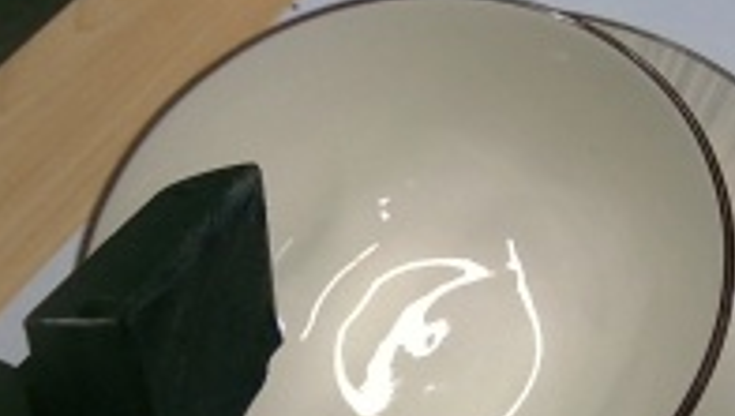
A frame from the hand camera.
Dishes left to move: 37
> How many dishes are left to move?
There are 37 dishes left to move.
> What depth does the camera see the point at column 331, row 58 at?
about 17.8 centimeters
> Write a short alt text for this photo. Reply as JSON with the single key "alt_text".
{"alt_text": "Close-up of a shiny, pale round dish with a dark rim, with a dark gripper part at the lower left."}
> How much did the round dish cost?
Can't tell from the photo
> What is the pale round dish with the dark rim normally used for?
Holding or serving food
